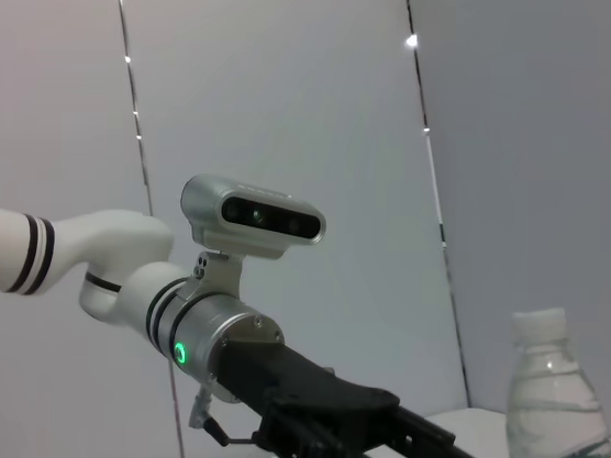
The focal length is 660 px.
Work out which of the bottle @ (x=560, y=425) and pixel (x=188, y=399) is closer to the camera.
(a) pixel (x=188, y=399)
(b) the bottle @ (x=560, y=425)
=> b
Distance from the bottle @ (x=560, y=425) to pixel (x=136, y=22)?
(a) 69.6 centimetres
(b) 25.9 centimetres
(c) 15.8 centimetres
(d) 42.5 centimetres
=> a
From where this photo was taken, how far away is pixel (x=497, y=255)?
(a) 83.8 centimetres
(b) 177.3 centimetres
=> a
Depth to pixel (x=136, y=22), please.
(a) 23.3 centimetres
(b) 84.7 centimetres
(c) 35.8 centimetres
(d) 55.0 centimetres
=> b
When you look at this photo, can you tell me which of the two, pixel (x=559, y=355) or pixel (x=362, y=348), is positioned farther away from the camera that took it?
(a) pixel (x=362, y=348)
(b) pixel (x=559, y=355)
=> a
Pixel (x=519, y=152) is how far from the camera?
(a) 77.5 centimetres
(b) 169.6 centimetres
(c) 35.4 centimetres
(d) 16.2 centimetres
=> a
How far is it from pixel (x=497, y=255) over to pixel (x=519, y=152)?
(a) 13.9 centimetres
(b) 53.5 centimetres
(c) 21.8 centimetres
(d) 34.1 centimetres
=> a
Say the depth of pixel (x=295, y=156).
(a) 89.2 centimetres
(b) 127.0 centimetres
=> a
